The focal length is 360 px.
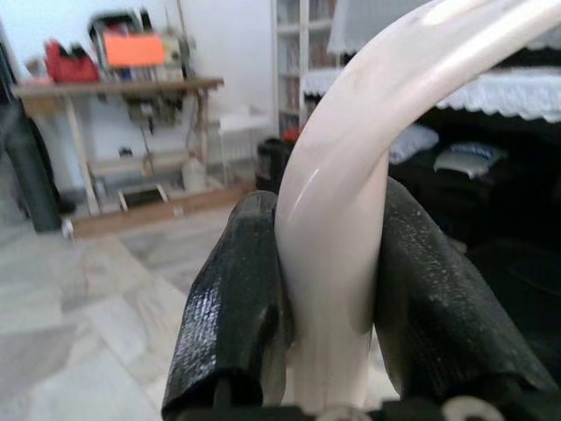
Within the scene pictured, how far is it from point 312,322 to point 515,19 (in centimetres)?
8.4

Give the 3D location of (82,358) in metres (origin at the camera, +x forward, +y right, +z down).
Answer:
(0.999, -0.564, 0.442)

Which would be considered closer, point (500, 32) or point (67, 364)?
point (500, 32)

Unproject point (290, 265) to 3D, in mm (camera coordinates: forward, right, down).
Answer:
(68, 2, 12)

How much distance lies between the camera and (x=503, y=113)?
3.577ft

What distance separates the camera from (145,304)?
1.205 meters

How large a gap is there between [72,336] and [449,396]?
1258mm

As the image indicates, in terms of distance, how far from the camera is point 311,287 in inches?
2.67

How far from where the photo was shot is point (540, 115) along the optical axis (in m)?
1.003

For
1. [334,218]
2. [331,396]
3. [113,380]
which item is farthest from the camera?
[113,380]

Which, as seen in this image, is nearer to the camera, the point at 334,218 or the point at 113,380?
the point at 334,218

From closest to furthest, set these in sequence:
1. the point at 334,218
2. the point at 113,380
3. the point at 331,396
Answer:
the point at 334,218 < the point at 331,396 < the point at 113,380

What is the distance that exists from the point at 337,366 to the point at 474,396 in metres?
0.028

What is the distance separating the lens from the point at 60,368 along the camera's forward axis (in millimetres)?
970

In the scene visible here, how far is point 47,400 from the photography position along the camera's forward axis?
887mm

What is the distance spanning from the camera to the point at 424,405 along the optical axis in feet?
0.260

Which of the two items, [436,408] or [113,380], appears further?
[113,380]

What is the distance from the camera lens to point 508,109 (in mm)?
1079

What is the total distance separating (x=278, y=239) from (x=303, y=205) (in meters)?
0.011

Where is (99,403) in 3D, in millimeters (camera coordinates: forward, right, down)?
(876, -453, 501)

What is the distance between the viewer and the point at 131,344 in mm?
1043

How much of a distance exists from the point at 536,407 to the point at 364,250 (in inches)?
1.68
